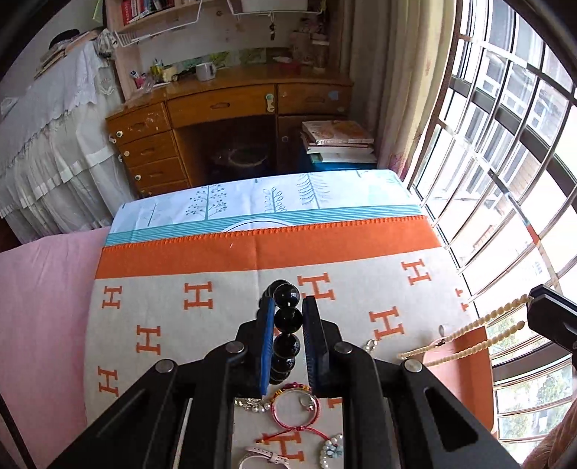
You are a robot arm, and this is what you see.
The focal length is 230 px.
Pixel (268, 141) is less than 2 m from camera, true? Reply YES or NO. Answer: YES
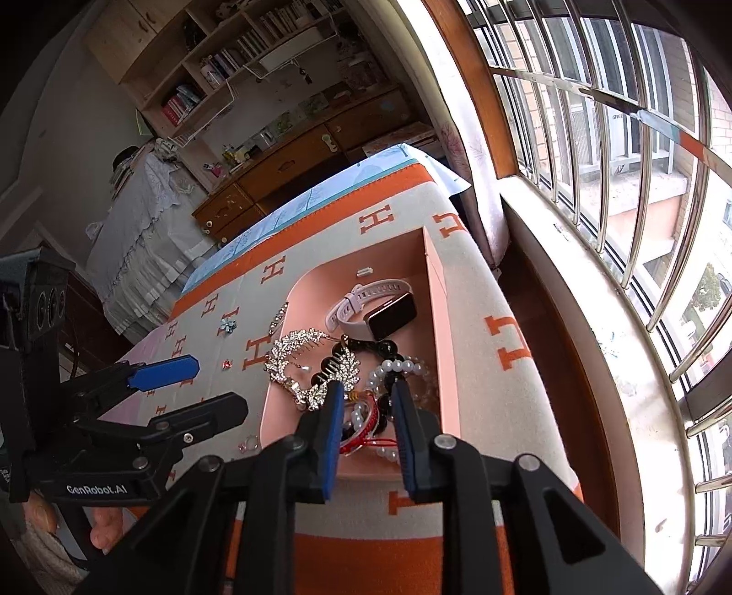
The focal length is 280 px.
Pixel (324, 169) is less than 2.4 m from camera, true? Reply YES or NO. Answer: YES
